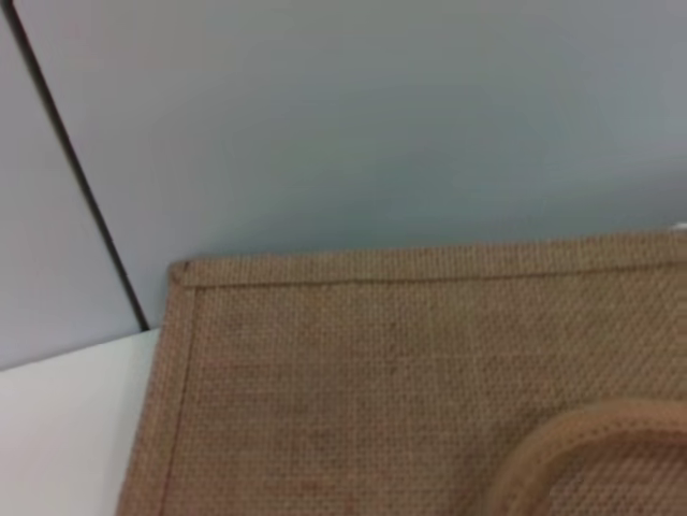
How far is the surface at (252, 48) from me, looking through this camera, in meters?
The camera is 0.171 m from the surface at (252, 48).
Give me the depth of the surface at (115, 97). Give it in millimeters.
It's roughly 172 mm from the lens.
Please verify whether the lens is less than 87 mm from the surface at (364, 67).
no
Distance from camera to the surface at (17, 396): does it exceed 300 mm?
no
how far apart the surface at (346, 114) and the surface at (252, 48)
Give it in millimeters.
Around 33 mm, point to point.
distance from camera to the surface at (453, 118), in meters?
Looks like 0.197 m.
